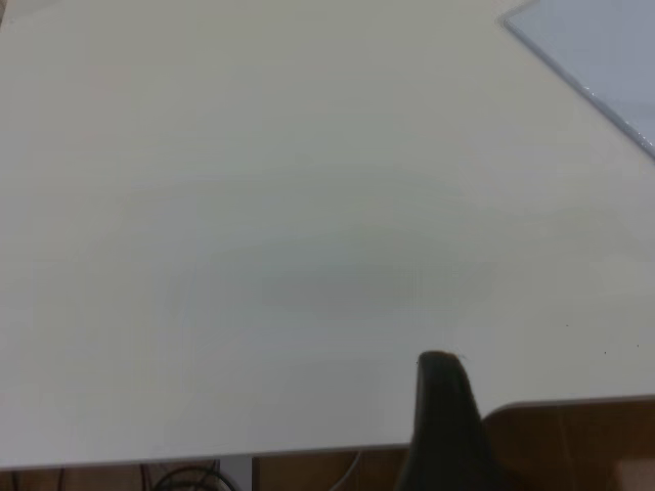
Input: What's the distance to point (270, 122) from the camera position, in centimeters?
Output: roughly 57 cm
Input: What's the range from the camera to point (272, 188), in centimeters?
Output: roughly 54 cm
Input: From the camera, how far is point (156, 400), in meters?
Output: roughly 0.46 m
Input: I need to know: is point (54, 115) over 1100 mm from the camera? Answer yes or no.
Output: no
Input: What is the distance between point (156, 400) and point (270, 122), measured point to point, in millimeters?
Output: roughly 261 mm
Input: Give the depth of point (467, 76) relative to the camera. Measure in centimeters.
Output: roughly 59 cm
